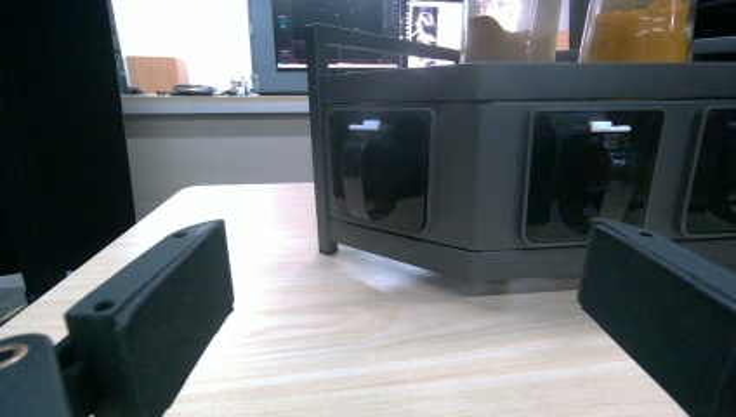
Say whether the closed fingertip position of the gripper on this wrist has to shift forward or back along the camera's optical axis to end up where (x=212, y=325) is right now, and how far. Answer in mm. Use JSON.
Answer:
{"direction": "back", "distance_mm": 27}

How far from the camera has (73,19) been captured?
1.115 m

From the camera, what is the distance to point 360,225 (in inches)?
12.56

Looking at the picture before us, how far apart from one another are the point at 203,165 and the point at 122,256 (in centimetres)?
130.7

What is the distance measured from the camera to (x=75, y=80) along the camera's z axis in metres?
1.153

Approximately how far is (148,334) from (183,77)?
4137 mm

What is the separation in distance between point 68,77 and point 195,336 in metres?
1.448

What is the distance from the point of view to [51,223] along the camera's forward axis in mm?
1222

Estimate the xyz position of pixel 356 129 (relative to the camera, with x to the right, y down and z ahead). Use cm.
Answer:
(-0.8, -5.8, 27.5)

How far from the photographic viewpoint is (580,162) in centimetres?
24.0

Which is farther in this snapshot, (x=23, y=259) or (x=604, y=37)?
(x=23, y=259)

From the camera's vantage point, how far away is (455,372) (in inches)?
8.23

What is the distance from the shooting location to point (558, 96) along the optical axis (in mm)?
240

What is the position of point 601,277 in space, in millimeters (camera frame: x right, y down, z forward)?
(57, 16, 91)

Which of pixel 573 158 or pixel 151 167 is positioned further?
pixel 151 167

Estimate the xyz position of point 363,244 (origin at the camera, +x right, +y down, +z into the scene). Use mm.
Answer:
(-4, 29, 322)

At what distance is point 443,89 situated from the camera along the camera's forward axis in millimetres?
250

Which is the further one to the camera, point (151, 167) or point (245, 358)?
point (151, 167)

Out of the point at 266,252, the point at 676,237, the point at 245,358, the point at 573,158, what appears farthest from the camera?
the point at 266,252

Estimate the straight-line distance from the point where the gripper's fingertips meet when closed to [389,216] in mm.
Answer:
182

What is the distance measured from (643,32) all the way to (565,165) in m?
0.120

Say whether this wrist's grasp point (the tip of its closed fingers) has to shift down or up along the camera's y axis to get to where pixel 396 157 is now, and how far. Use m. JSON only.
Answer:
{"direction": "up", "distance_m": 0.045}

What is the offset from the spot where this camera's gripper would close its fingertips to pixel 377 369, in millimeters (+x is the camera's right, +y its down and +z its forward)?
(-4, 82, 98)

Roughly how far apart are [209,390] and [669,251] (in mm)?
205

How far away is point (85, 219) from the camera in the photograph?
125.5 centimetres

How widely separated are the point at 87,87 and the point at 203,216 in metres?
1.034

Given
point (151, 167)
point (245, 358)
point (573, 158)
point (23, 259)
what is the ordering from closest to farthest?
1. point (245, 358)
2. point (573, 158)
3. point (23, 259)
4. point (151, 167)
